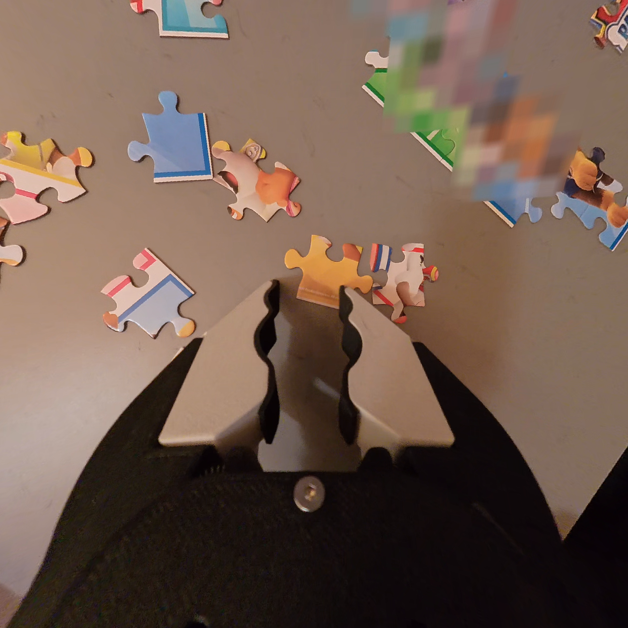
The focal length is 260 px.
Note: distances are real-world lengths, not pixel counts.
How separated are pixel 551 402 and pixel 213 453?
0.213m

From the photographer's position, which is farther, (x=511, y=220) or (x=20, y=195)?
(x=511, y=220)

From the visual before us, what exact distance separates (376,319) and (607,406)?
0.646 ft

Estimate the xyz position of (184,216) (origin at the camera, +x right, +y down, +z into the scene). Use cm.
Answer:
(-7.2, -5.5, 14.8)

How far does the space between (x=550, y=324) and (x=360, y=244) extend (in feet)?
0.452

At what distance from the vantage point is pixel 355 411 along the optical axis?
71 millimetres

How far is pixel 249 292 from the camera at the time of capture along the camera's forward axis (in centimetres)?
15.2

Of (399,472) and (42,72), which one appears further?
(42,72)

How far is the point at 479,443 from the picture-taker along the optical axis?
6.3 centimetres

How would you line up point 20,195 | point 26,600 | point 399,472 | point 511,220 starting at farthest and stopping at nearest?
point 511,220, point 20,195, point 399,472, point 26,600

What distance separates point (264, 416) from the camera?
0.229 feet

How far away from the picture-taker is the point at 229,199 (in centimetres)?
15.1

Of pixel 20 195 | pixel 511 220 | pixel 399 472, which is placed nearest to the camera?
pixel 399 472

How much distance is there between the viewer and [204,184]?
14.9cm

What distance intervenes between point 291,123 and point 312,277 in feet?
0.303

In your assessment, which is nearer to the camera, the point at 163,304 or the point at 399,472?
the point at 399,472

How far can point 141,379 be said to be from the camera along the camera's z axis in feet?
0.469

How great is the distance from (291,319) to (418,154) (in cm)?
13.1

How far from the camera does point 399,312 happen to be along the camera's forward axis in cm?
16.2

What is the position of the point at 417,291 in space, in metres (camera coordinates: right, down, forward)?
(0.064, -0.014, 0.164)

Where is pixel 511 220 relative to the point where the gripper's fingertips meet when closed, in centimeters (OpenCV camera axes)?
(13.0, -4.7, 2.0)

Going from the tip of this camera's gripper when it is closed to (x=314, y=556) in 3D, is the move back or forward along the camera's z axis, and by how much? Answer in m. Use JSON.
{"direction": "back", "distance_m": 0.110}

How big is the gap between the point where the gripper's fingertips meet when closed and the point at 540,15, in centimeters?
24.3

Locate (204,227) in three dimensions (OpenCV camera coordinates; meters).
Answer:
(-0.062, -0.049, 0.149)

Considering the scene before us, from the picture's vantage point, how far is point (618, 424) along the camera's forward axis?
179mm

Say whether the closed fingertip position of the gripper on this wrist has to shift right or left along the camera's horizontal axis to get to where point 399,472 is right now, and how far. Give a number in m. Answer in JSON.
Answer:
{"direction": "right", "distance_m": 0.021}

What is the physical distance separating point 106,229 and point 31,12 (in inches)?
4.72
